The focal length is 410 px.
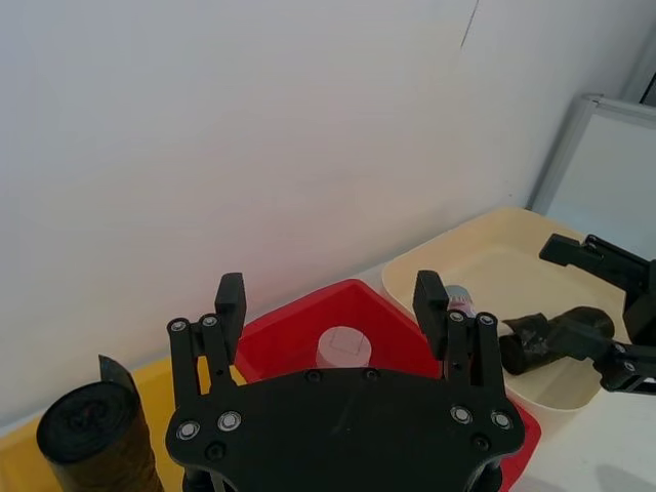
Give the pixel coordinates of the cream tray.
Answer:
(492,257)

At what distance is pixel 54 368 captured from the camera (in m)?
0.37

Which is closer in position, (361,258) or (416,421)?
(416,421)

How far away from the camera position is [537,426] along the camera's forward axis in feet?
1.10

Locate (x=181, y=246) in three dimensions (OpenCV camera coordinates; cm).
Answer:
(-14.3, 0.7, 39.0)

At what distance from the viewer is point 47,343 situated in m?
0.35

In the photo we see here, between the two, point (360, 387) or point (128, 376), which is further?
point (128, 376)

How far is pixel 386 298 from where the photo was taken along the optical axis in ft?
1.51

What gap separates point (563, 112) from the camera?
2.650 feet

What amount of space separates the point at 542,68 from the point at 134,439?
75.0 cm

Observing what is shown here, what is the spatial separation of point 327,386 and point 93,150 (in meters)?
0.28

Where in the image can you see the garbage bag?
[543,343]

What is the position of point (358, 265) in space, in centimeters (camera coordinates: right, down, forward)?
(4.2, 3.9, 60.0)

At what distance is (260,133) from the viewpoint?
1.270ft

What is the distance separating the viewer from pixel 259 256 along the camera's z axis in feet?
1.52

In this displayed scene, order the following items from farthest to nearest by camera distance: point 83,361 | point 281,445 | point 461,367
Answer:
point 83,361 > point 461,367 > point 281,445

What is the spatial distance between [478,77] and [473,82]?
11mm

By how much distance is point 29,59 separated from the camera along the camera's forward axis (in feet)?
0.85

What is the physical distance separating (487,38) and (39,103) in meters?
0.51
